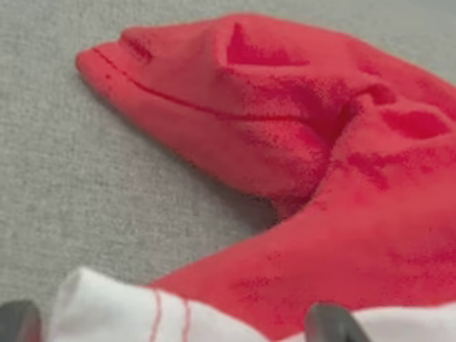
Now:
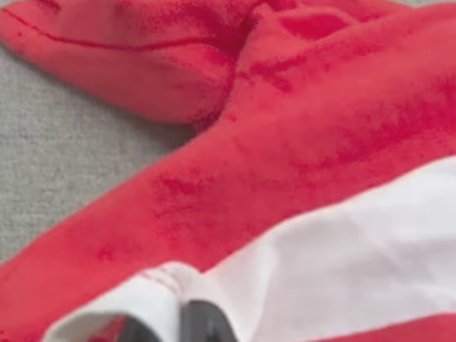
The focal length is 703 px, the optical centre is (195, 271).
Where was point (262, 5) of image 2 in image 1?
[364, 94]
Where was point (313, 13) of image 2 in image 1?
[413, 109]
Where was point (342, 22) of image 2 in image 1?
[443, 124]
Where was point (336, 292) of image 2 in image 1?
out of view
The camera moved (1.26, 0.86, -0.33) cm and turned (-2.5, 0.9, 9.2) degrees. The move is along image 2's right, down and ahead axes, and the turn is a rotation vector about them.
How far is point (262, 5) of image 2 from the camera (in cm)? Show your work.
In image 1: (364, 94)
Lens distortion: small
With the camera's turn undone = (364, 94) rotated by (2.5, -0.9, -9.2) degrees = (321, 38)
Shift in x = 321 - 262 = 59 px
Pixels from centre = 321 - 195 = 126 px
Depth = (focal length * move right - pixels from centre * move ahead) / shift = (703 * 1.26 - 126 * (-0.33)) / 59 = (885.78 - (-41.58)) / 59 = 927.36 / 59 = 15.7 cm
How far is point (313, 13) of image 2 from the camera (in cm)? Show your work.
In image 1: (413, 109)
Lens distortion: small
With the camera's turn undone = (413, 109) rotated by (2.5, -0.9, -9.2) degrees = (372, 45)
Shift in x = 372 - 313 = 59 px
Pixels from centre = 372 - 195 = 177 px
Depth = (focal length * move right - pixels from centre * move ahead) / shift = (703 * 1.26 - 177 * (-0.33)) / 59 = (885.78 - (-58.41)) / 59 = 944.19 / 59 = 16.0 cm
